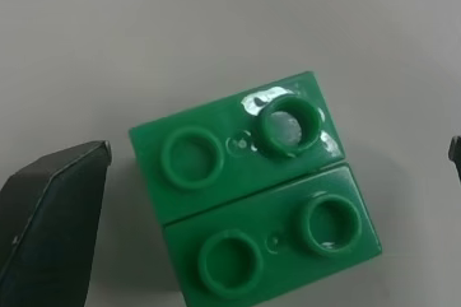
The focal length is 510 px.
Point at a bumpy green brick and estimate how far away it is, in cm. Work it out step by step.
Position in the image: (252, 194)
Opposite edges: (177, 278), (363, 205)
Span in the image = sqrt((363 - 177)^2 + (278 - 205)^2) = 200 px
True span ≈ 3.7 cm
Depth = focal length * true span / span in the image = 510 * 3.7 / 200 = 9.4 cm
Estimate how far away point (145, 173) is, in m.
0.093
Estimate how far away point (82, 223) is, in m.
0.081
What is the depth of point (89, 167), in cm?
8.6
